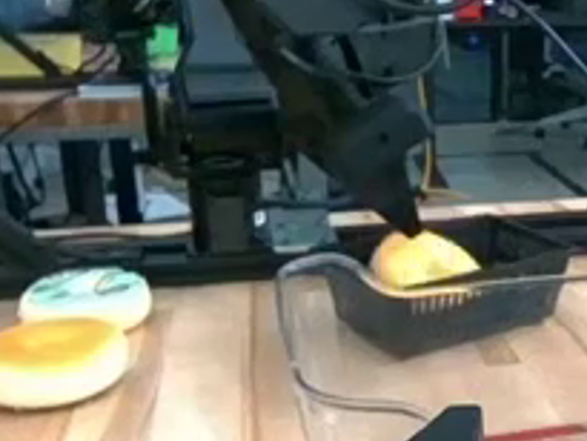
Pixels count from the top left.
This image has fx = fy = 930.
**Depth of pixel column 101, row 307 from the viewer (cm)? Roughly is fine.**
66cm

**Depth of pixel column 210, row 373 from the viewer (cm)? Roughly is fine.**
61cm

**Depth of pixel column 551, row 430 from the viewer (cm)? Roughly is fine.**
45cm

